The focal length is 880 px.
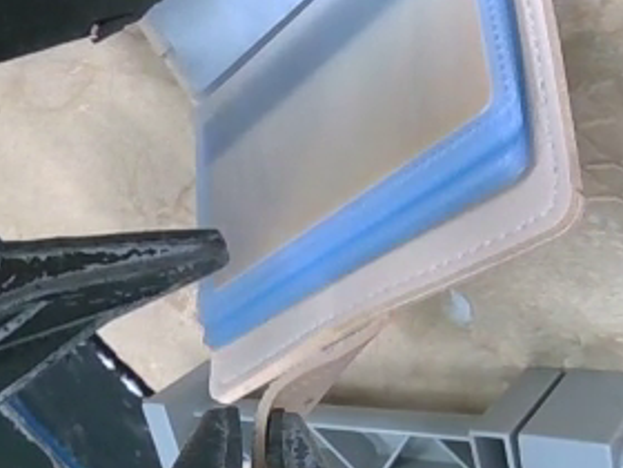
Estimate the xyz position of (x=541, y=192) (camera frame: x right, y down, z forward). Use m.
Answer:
(0.036, -0.006, 0.141)

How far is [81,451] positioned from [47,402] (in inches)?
0.90

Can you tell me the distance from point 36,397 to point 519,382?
0.672 feet

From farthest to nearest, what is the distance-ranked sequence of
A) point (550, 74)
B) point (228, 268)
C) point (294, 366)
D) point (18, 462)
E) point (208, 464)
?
1. point (18, 462)
2. point (228, 268)
3. point (294, 366)
4. point (550, 74)
5. point (208, 464)

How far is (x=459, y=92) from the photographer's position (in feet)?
0.52

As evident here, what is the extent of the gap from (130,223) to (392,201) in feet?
0.44

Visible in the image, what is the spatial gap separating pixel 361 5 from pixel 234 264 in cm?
6.2

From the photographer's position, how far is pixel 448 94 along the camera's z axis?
160 millimetres

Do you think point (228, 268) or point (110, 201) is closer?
point (228, 268)

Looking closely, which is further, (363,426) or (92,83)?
(92,83)

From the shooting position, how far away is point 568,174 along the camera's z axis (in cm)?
14.1

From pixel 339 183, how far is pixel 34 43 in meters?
0.07

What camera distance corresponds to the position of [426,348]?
0.23m

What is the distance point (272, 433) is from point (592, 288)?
97mm

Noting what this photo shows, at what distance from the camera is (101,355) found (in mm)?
302

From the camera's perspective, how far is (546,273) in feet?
0.66

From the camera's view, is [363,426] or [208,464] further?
[363,426]

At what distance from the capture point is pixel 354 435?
22.6cm

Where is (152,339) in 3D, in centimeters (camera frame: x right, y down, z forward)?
(-5.3, 3.5, 28.7)

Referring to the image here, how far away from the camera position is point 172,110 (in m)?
0.25

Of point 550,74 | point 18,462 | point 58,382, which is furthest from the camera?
point 18,462

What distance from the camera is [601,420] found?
17.8 cm

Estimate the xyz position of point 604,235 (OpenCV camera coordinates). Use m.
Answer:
(0.062, 0.001, 0.189)
